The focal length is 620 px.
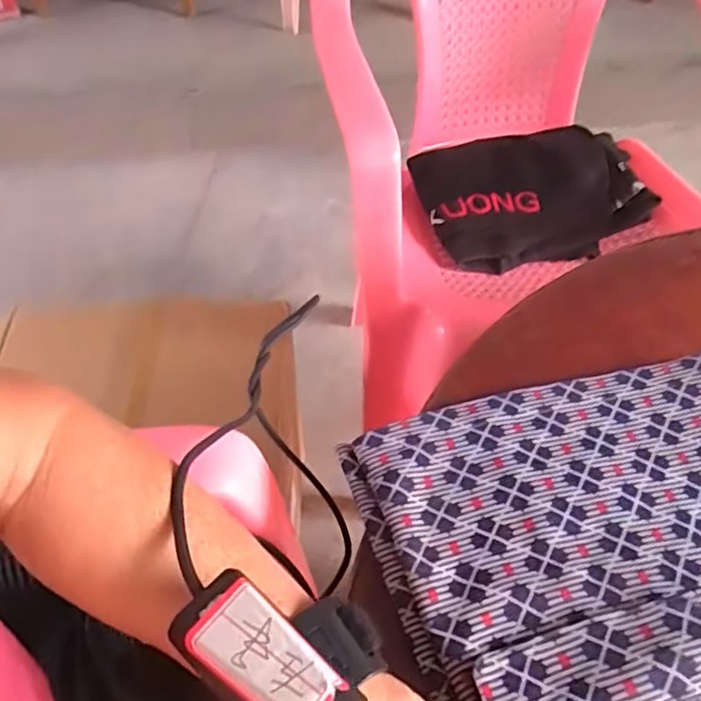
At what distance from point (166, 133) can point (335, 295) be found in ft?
2.539

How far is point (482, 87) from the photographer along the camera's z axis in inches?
32.85

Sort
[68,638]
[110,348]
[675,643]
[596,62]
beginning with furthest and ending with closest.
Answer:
1. [596,62]
2. [110,348]
3. [675,643]
4. [68,638]

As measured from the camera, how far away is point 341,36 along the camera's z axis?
0.596 m

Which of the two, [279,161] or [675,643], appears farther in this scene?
[279,161]

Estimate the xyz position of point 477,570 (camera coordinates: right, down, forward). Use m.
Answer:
(0.069, 0.120, 0.341)

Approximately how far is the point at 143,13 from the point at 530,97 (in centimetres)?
132.2

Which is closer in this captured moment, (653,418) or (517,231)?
(653,418)

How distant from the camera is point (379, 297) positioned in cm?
63.1

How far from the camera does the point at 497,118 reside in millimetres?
869

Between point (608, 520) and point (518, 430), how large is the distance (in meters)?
0.073

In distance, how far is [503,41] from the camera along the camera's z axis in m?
0.804

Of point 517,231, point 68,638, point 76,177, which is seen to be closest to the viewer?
point 68,638

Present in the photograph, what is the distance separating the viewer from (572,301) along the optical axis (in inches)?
18.52

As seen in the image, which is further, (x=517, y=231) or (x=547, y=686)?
(x=517, y=231)

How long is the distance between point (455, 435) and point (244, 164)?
1.098m

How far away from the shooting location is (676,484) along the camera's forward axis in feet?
1.245

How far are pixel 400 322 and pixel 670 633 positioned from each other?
394 millimetres

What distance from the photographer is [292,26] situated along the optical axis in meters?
1.657

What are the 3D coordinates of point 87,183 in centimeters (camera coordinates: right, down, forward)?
(-52.7, -33.4, 124.9)

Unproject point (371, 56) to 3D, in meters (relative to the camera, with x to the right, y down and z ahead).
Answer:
(0.053, -0.761, 1.615)

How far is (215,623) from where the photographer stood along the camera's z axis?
220 millimetres
